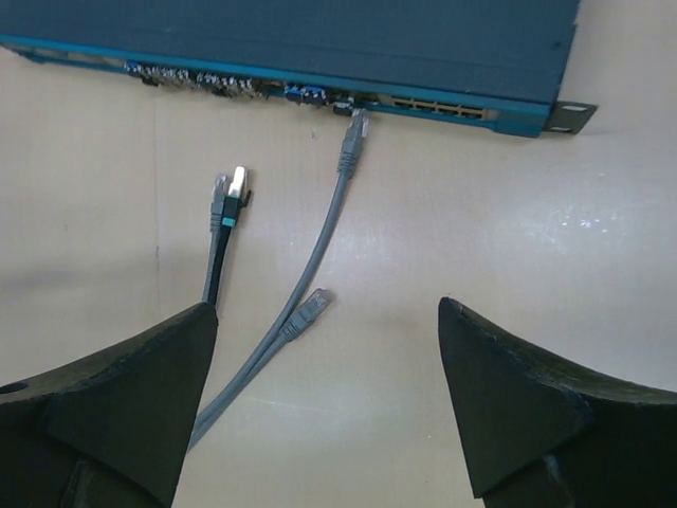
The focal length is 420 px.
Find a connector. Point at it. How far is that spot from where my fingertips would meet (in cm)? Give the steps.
Where the fingertips would meet: pixel (325, 311), depth ≈ 14.9 cm
Connector: pixel (353, 142), depth ≈ 27.1 cm
Ahead = object depth − fingertip depth = 27.1 − 14.9 = 12.2 cm
Right of the fingertips ≈ 1.4 cm
Down from the fingertips ≈ -9.4 cm
Total distance = √(ahead² + right² + down²) = √(12.2² + 1.4² + (-9.4)²) = 15.5 cm
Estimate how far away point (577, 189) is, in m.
0.24
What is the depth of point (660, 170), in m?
0.23
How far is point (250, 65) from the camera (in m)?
0.27
